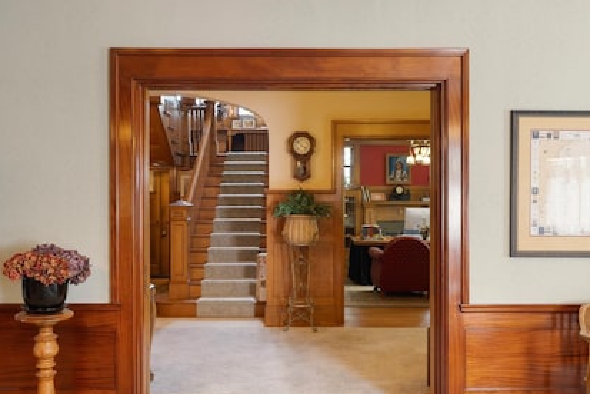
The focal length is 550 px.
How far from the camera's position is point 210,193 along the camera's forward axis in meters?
8.64

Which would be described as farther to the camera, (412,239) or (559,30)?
(412,239)

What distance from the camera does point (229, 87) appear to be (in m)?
3.34

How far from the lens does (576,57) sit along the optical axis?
3.25m

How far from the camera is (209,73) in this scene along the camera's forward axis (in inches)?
128

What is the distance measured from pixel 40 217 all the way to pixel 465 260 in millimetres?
2485

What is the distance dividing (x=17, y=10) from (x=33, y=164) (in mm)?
904

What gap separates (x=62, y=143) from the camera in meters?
3.22

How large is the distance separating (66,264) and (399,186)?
9.45 m

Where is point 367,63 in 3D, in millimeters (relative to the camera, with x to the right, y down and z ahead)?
(426, -782, 3251)

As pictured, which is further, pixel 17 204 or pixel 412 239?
pixel 412 239

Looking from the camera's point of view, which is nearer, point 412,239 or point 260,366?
point 260,366

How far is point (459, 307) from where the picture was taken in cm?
324

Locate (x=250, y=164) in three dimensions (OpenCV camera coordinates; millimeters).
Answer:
(-743, -538, 9268)

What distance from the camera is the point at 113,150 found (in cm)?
320

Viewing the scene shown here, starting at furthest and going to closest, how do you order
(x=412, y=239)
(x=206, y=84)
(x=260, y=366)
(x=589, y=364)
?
1. (x=412, y=239)
2. (x=260, y=366)
3. (x=206, y=84)
4. (x=589, y=364)

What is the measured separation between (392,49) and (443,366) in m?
1.89

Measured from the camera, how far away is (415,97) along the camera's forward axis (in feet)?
22.3

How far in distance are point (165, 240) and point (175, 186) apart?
39.5 inches

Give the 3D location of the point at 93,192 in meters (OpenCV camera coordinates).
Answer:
(-1.17, -0.03, 3.21)

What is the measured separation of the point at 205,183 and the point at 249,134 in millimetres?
3002

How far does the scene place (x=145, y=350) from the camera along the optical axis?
11.0 ft

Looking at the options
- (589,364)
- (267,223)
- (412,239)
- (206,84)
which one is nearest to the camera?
(589,364)
